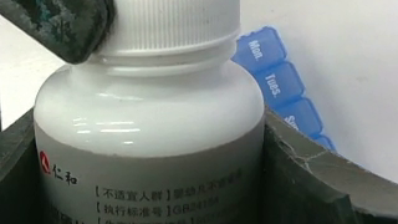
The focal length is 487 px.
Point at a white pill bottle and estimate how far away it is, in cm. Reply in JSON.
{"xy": [148, 158], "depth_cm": 8.7}
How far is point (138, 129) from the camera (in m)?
0.088
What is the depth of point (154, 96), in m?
0.091
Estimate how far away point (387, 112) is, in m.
0.350
